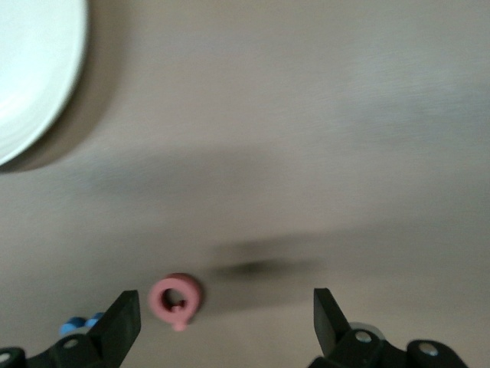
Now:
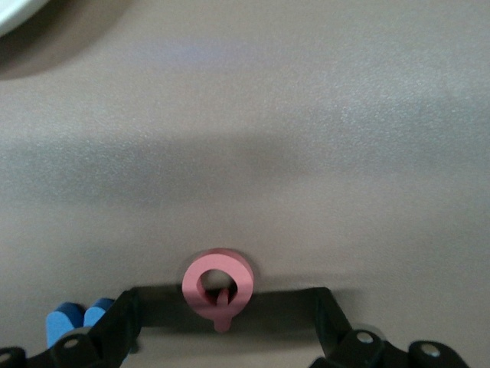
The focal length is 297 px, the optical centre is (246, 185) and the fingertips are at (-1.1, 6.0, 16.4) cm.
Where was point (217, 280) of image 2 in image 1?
[175, 295]
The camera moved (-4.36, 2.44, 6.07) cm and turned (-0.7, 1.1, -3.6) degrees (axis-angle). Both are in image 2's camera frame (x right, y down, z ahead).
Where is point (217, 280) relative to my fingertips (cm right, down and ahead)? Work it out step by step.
In image 1: (175, 295)
Lens distortion: small
Without the rotation = (175, 295) rotated by (0.7, -1.1, 3.6) degrees = (163, 287)
Shift in x = 163 - 217 = -54 px
Pixels from centre = 163 - 246 = -83 px
Depth = (focal length * move right - pixels from centre * move ahead) / shift = (297 * (-4.36) - (-83) * 6.07) / (-54) = (-1294.92 - (-503.81)) / (-54) = -791.11 / (-54) = 14.7 cm
Right of the camera = (x - centre x) * depth / focal length = (217 - 246) * 14.7 / 297 = -1.4 cm
Down from the camera = (y - centre y) * depth / focal length = (280 - 185) * 14.7 / 297 = 4.7 cm
Offset = (right, down, depth) - fingertips = (-1.4, 4.7, 14.7) - (-1.1, 6.0, 16.4) = (-0.3, -1.3, -1.7) cm
If I closed now, would that point be between the fingertips? maybe
